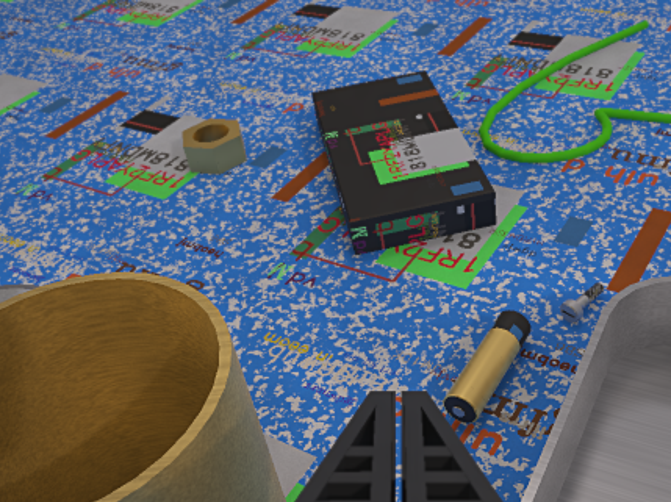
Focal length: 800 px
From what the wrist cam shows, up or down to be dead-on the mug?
Down.
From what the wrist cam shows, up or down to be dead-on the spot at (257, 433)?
Down.
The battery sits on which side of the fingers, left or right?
Right.
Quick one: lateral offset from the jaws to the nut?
10.0 cm left.
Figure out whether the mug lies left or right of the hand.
Left.
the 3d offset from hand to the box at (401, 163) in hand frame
0.2 cm right, then 0.4 cm up, then 25.1 cm forward.
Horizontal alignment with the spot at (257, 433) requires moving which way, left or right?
Left.
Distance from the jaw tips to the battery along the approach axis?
~12.4 cm.
